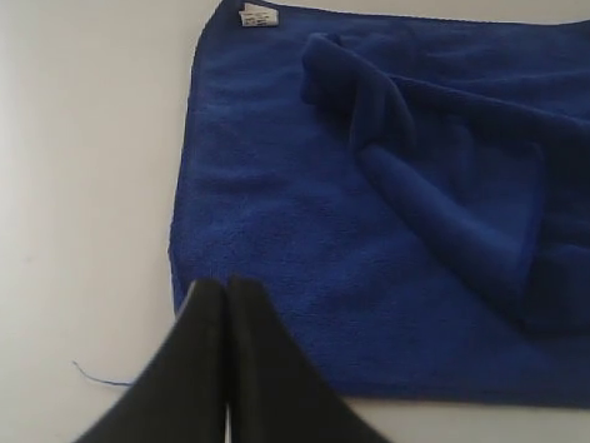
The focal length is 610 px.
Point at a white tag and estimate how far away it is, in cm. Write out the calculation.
Pixel: (256, 16)
Edges: (240, 15), (278, 15)
Size in pixels = 278 - 240 = 38 px
Real size ≈ 2.6 cm
Distance from the camera = focal length · real size / size in pixels = 610 · 2.6 / 38 = 41.7 cm
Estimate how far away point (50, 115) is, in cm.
34.4
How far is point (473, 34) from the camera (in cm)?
42.2
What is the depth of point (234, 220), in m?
0.290
